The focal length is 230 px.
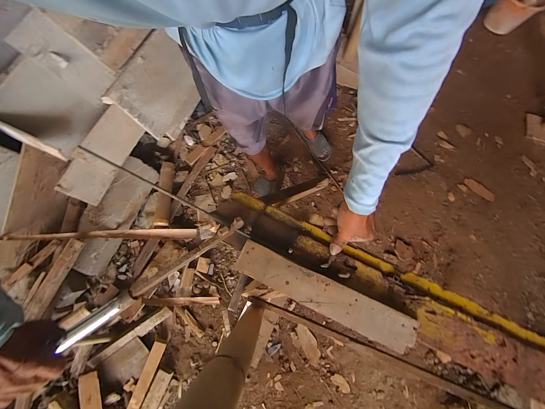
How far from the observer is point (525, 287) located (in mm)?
1124

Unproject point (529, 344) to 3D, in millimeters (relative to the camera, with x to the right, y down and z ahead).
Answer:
(453, 246, 412)

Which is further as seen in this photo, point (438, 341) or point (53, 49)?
point (53, 49)

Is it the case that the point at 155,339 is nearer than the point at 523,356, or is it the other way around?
the point at 523,356

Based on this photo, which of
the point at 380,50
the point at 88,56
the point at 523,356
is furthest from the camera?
the point at 88,56

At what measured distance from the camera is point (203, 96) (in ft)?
1.77

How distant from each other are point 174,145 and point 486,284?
5.961 feet

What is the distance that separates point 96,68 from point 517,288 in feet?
7.41

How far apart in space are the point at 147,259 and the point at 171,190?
376mm

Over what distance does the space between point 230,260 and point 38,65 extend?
1.14 m

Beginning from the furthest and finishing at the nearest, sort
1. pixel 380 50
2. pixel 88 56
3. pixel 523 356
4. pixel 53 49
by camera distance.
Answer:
pixel 88 56 → pixel 53 49 → pixel 523 356 → pixel 380 50

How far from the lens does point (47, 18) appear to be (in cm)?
94.6

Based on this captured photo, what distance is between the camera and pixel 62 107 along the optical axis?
3.300 feet

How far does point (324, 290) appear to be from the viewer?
1.358 ft

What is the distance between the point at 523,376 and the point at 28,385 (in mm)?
771

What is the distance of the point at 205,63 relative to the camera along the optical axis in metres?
0.46

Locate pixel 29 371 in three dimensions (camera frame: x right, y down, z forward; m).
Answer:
(-0.333, 0.229, 0.321)

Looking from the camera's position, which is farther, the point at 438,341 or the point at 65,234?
the point at 65,234

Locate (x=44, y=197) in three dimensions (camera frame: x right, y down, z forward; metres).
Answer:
(-1.044, -0.031, 1.073)

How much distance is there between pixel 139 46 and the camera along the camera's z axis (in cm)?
109.2

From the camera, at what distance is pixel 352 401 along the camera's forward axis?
106.4cm

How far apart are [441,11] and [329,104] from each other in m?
0.62

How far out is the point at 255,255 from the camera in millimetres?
428
